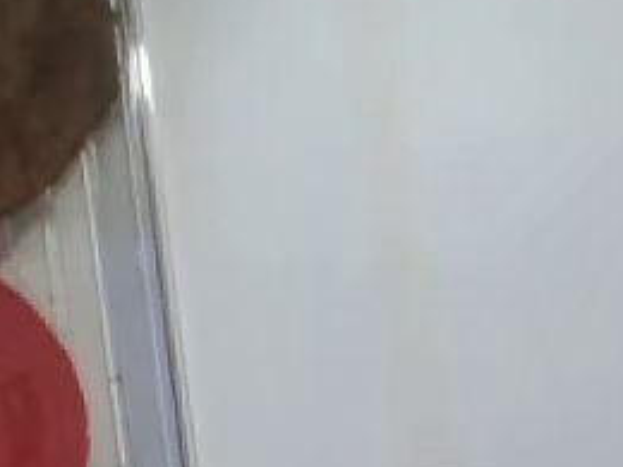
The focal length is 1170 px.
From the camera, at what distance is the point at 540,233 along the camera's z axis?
0.285 metres

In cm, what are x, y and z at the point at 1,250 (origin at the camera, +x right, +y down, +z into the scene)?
(-7.3, 0.4, 26.9)

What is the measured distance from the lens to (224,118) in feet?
0.921

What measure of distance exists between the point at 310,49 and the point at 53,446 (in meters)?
0.111

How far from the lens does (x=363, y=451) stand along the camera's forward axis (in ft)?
0.906

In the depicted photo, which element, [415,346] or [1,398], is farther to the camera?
[415,346]

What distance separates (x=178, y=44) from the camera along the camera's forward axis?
0.281 m

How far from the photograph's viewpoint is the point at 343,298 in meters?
0.279

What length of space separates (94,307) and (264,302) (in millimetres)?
40

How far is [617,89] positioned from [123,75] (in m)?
0.117

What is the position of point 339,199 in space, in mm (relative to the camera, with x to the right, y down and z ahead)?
(6, -8, 281)

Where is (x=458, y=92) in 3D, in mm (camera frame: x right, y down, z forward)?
(34, -33, 286)

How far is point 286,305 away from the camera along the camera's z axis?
278 millimetres

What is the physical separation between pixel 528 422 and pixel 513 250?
1.61 inches

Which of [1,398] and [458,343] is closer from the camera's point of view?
[1,398]

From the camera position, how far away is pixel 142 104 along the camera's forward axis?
27.9cm

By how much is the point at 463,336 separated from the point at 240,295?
54mm

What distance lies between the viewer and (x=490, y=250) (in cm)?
28.3

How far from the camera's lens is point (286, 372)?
27.7 cm

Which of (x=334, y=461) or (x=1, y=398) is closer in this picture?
(x=1, y=398)

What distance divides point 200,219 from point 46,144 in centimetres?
4.4
